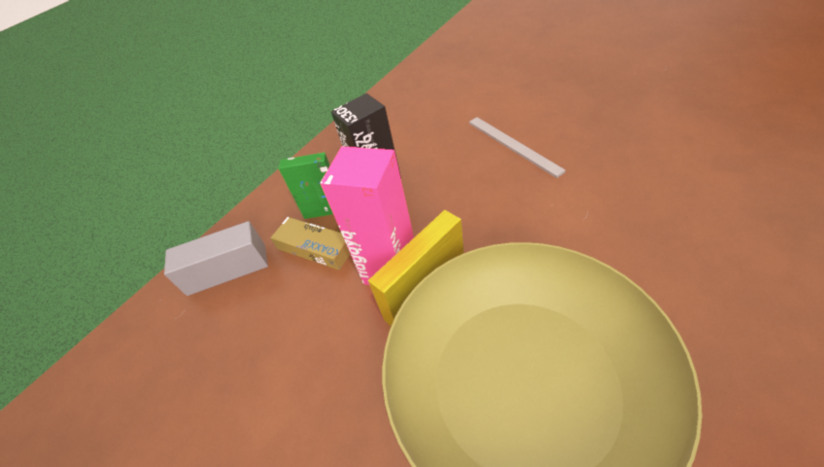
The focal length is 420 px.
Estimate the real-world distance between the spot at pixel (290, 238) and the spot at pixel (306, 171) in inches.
2.4
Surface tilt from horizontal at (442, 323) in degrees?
34
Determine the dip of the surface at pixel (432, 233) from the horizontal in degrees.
0
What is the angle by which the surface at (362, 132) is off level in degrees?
90
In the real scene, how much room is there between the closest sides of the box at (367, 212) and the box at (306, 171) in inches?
2.4
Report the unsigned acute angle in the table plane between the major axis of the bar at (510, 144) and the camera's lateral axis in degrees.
54
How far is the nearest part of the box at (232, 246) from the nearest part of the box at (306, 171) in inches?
1.7
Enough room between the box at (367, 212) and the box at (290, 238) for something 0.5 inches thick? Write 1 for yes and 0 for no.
1
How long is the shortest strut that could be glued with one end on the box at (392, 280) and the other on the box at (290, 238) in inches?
2.6
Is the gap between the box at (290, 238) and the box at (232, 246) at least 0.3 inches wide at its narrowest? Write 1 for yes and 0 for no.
1
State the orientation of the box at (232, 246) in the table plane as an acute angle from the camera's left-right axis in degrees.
19
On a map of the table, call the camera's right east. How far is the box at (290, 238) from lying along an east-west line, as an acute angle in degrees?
26
